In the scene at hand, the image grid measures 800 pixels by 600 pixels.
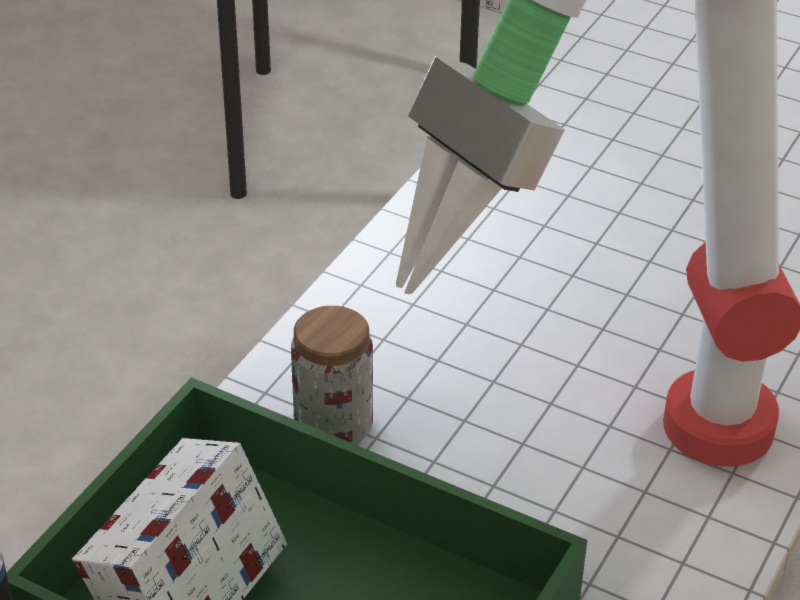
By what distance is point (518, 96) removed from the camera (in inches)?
50.62

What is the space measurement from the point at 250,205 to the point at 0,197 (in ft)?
1.39

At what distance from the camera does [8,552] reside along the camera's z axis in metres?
2.25

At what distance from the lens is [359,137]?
9.773 ft

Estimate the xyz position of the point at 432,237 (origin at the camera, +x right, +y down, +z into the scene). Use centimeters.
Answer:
(2.6, -5.0, 133.1)

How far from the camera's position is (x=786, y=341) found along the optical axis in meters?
1.41

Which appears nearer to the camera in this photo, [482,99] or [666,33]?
[482,99]

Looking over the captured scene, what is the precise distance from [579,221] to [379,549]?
49.9 cm

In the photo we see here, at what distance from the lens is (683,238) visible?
1.74 m

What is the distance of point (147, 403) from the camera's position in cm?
246.6

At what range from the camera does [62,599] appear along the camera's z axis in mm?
1283

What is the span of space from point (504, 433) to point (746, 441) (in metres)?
0.22

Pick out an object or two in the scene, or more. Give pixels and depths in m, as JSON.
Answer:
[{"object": "box", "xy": [186, 531], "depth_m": 1.291}]

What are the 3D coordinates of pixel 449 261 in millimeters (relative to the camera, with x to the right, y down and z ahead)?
(51, -39, 1712)

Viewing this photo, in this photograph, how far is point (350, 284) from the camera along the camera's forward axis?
66.27 inches

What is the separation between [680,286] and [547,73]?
401 millimetres

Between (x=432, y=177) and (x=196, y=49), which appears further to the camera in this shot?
(x=196, y=49)

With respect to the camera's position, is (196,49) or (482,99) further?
(196,49)
